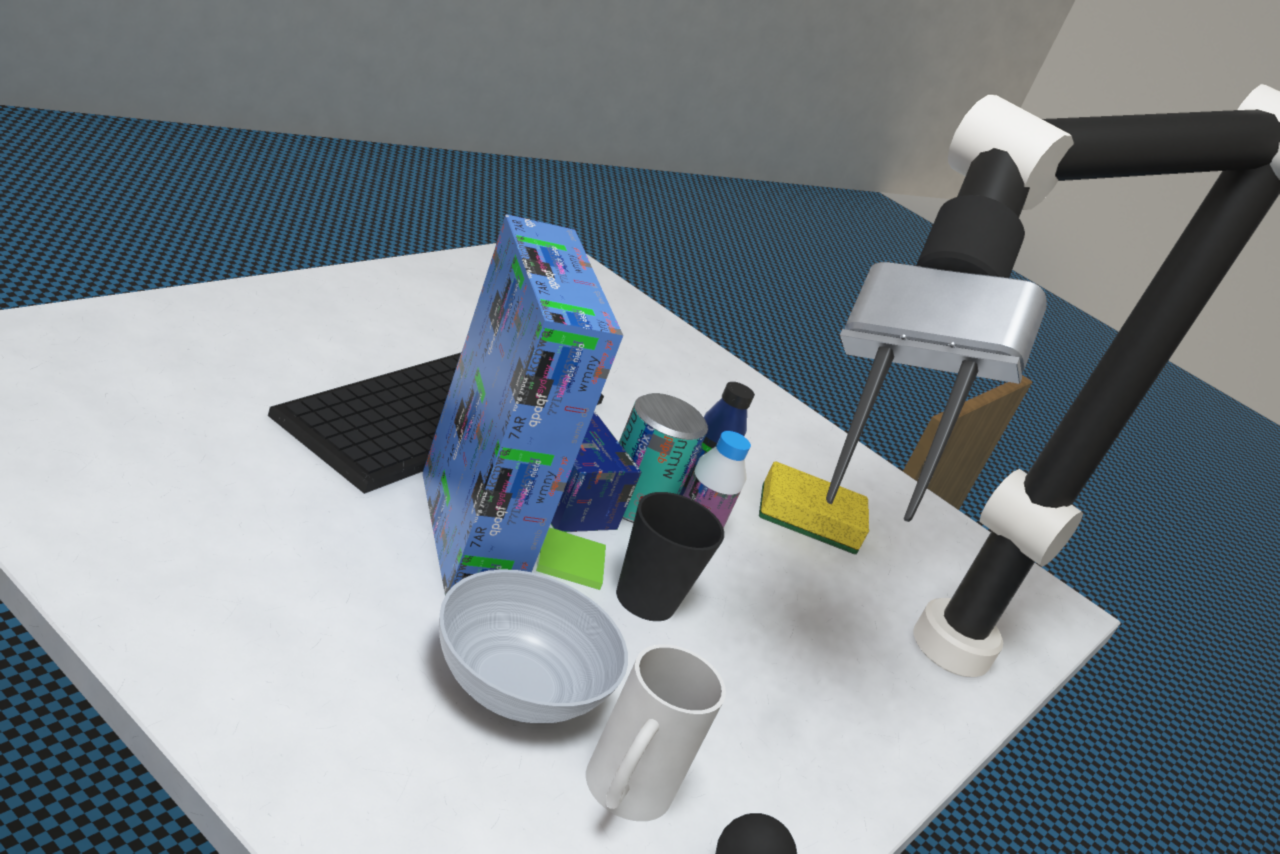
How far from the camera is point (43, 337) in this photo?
1.17 m

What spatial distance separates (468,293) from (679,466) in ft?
1.47

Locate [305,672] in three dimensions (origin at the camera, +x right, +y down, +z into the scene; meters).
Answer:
(-0.241, 0.177, 0.936)

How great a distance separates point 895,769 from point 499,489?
0.40 m

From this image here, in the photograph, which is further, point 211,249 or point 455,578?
point 211,249

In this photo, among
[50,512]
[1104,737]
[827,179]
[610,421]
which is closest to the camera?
[50,512]

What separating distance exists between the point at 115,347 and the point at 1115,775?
7.464ft

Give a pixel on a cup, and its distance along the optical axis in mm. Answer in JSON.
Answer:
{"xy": [663, 561], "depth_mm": 1085}

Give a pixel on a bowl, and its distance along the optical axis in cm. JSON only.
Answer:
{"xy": [530, 646], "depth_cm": 103.5}

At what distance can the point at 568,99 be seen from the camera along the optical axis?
15.091 feet

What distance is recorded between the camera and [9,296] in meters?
2.80

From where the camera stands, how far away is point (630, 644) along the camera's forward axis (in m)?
1.09

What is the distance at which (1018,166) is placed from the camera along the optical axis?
0.93m

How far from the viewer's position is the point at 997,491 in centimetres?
116.2

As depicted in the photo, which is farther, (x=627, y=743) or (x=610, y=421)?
(x=610, y=421)

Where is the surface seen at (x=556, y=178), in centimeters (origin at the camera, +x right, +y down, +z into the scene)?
(-29.4, -87.6, 457.1)

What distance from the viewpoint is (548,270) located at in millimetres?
1001

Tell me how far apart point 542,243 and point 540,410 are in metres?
0.15

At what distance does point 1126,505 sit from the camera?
12.806ft
